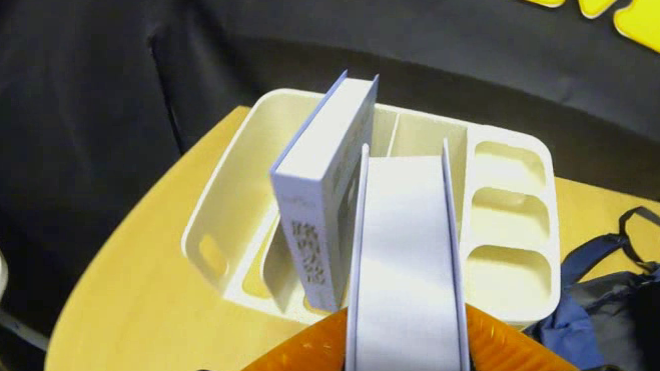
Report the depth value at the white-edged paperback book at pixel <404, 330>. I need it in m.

0.099 meters, roughly.

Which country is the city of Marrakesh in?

Marrakesh is in Morocco.

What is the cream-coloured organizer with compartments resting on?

The organizer is resting on a yellowish table.

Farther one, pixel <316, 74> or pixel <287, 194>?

Pixel <316, 74> sits farther back.

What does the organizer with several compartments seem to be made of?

Moulded plastic

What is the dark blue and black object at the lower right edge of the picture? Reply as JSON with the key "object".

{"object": "dark blue and black fabric item with a strap"}

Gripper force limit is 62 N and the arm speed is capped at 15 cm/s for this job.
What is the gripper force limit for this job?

The gripper force limit is 62 N.

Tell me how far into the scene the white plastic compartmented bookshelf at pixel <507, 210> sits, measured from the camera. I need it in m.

Estimated at 0.283 meters.

